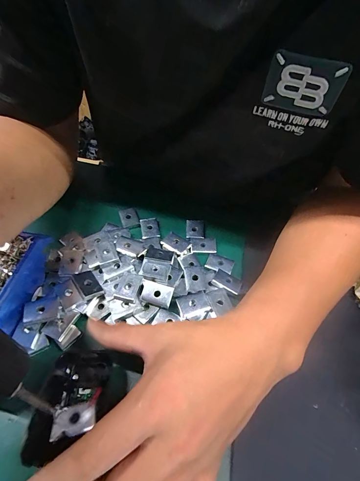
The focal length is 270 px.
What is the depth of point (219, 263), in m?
0.282
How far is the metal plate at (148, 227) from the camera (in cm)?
31.2
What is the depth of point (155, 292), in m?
0.249
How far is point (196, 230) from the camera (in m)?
0.312
